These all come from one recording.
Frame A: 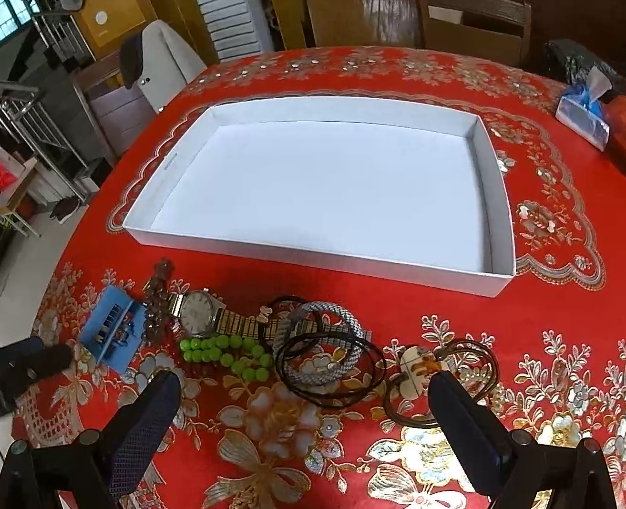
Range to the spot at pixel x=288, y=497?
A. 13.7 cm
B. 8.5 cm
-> A.
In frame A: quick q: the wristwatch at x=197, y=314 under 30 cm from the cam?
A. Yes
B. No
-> A.
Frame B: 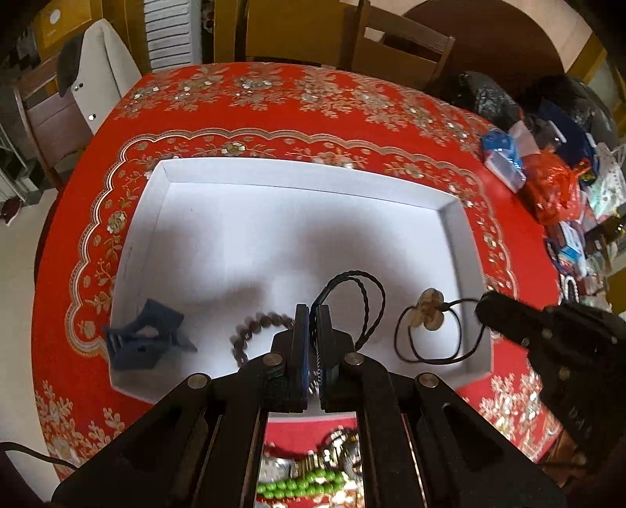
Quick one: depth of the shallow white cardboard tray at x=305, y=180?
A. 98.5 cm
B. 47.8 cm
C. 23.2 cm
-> C.
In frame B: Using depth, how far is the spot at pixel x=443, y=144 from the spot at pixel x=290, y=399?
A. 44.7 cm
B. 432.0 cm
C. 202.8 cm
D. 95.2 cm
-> A.
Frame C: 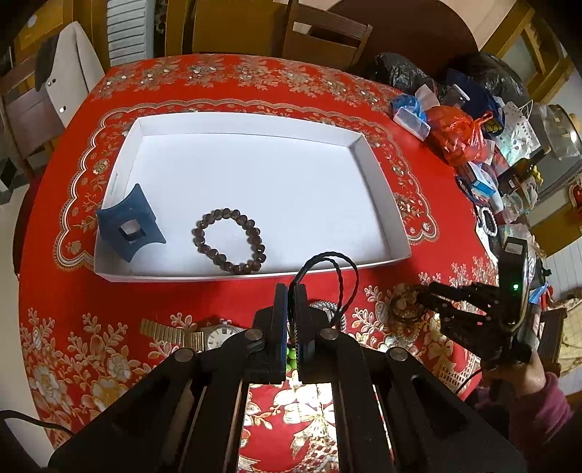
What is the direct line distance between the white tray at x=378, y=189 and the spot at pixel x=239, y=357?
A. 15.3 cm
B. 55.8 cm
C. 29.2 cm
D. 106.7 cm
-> C.
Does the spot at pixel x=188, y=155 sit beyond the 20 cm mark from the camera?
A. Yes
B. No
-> A.
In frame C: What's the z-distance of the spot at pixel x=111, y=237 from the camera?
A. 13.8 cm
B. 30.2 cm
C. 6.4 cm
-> A.
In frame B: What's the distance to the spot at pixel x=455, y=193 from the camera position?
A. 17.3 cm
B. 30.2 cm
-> B.
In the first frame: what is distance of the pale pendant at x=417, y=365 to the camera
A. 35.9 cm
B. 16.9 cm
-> B.
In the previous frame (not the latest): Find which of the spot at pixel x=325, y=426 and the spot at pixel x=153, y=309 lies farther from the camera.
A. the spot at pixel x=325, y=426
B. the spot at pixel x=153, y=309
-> A.
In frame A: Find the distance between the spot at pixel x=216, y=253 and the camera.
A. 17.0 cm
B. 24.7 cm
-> B.
